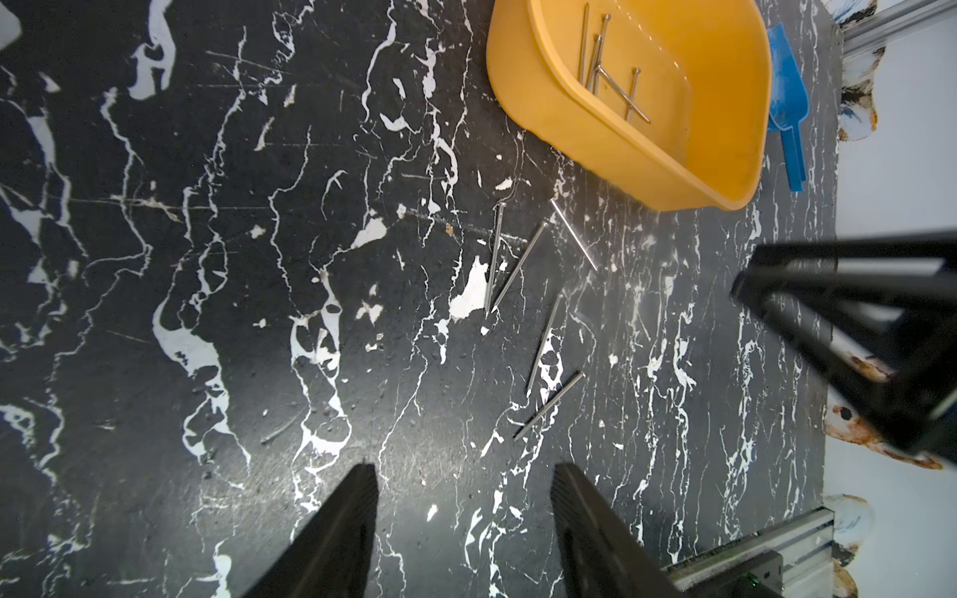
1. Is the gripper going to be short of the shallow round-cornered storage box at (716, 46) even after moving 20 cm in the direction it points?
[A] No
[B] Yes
[B]
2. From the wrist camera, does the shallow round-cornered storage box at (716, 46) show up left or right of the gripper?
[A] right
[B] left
[A]
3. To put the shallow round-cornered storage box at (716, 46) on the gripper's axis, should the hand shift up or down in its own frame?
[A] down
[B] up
[B]
